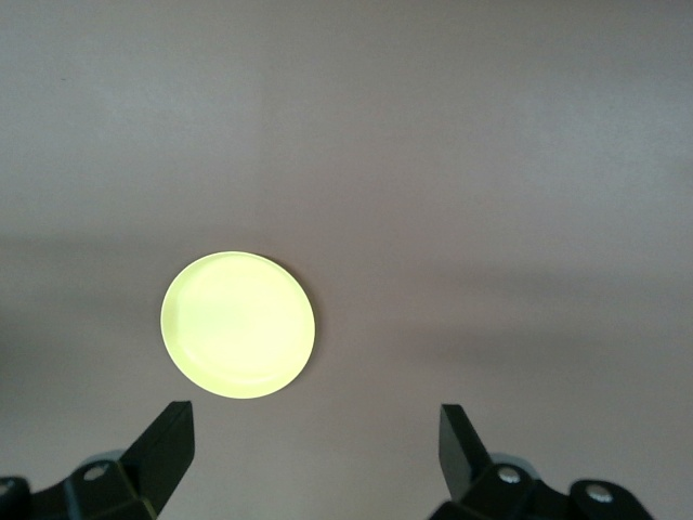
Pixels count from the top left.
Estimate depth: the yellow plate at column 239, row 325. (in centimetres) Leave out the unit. 51.2
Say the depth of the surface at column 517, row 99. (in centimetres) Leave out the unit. 45.7
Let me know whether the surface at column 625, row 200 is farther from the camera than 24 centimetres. yes
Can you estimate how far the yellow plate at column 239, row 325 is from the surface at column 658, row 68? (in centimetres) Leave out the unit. 55.2
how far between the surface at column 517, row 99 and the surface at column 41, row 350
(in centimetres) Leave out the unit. 64.9
